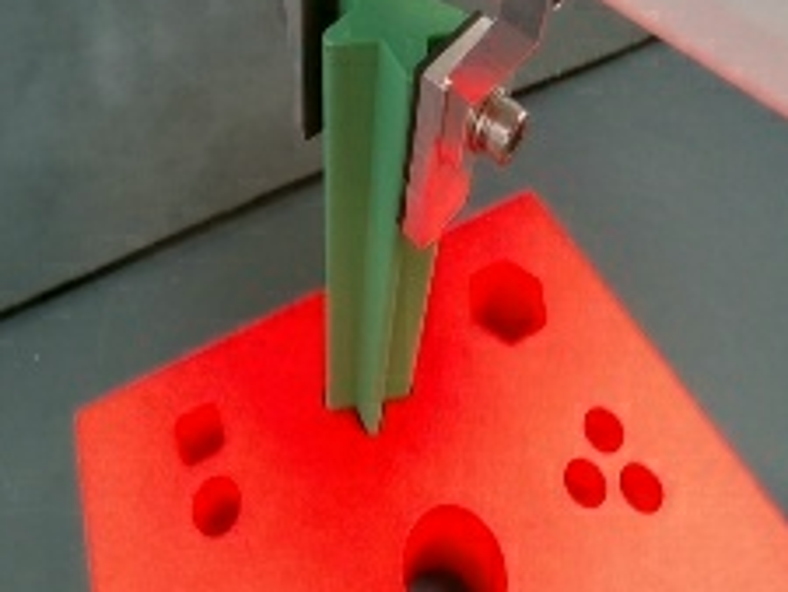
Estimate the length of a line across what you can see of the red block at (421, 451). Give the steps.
Actual size: about 25.4 cm
Endpoints: (78, 451), (733, 451)
Size in pixels = 733 - 78 = 655 px
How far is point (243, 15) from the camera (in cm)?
34.0
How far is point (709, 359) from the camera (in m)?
0.283
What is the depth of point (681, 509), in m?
0.195
